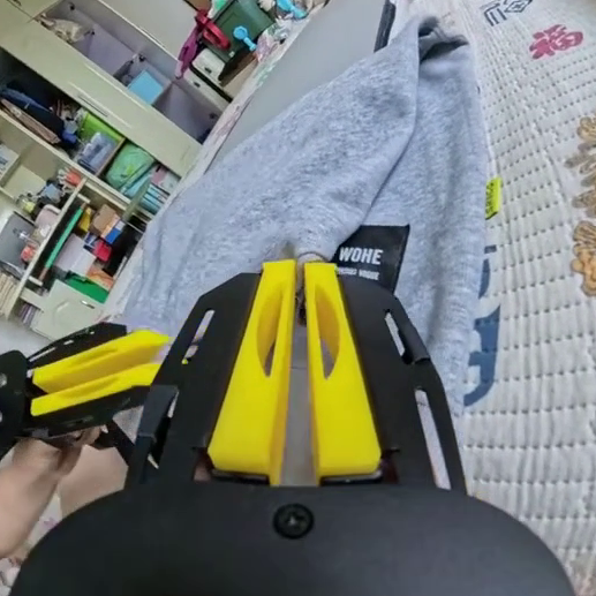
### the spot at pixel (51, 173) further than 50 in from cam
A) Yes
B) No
A) Yes

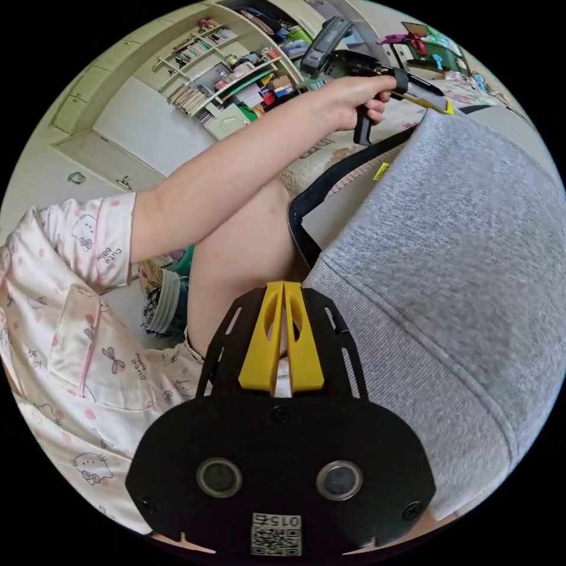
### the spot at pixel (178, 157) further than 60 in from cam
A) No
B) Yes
B) Yes

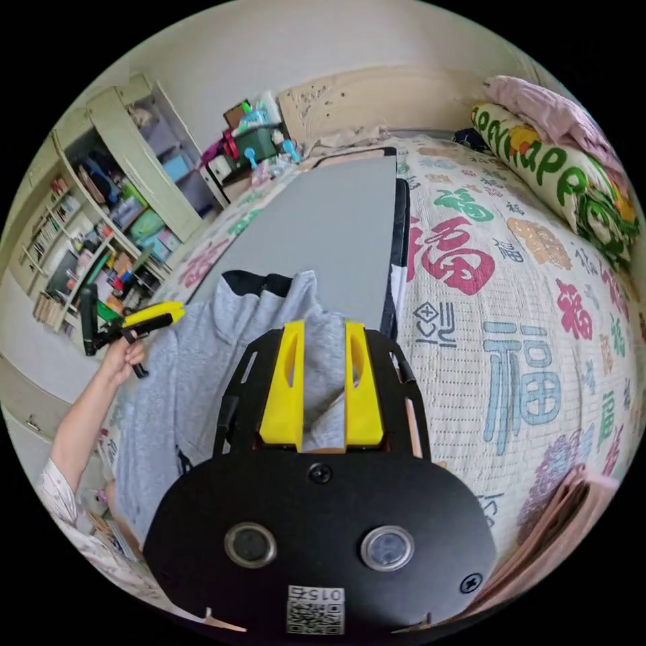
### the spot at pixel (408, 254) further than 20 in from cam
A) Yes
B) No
B) No

